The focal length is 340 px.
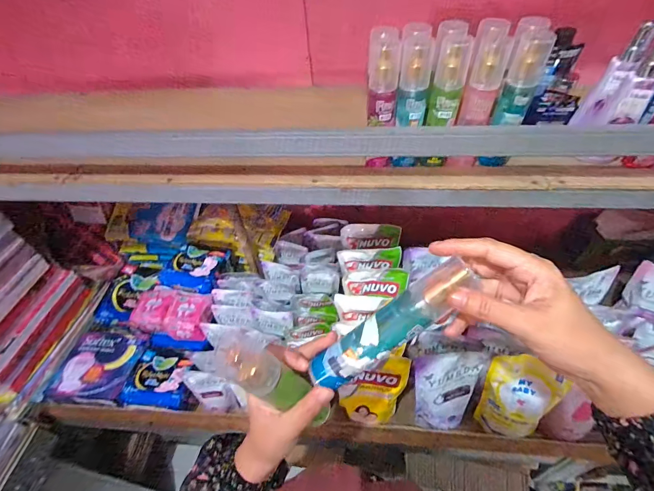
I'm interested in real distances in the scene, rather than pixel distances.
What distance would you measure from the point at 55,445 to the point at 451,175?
0.950 meters

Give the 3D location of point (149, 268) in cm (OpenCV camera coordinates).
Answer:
(-44.2, 5.8, 83.2)

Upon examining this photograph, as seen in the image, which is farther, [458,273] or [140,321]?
[140,321]

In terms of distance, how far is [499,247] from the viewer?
256 mm

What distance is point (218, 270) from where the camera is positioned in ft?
2.432

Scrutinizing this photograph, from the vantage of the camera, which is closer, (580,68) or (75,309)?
(580,68)

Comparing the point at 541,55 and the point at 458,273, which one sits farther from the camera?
the point at 541,55

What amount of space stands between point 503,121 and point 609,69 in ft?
0.505

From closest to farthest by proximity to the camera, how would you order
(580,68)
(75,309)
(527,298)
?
(527,298) < (580,68) < (75,309)

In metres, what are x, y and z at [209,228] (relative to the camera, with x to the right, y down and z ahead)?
(-0.274, -0.041, 0.781)

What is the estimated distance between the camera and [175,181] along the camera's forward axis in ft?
1.576

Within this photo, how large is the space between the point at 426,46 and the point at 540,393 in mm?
540

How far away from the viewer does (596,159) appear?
470mm

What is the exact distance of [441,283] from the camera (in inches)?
10.67

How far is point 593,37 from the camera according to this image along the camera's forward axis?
59.6 cm

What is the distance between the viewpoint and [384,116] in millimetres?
423

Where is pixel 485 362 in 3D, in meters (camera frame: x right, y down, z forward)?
(0.264, 0.196, 0.560)

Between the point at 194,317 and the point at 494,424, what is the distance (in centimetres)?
59.3

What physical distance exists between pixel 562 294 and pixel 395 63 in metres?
0.300

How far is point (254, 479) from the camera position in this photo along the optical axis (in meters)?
0.322

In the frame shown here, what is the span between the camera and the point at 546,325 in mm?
232

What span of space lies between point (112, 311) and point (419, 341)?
687 mm

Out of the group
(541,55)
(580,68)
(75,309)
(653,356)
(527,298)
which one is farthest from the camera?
(75,309)
